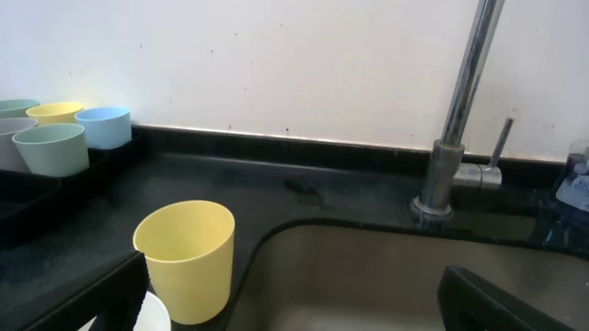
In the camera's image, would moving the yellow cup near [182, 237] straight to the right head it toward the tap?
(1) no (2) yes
(2)
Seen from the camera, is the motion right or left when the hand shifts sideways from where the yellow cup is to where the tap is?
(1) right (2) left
(1)
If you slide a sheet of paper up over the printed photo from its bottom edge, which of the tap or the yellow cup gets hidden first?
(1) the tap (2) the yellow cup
(2)
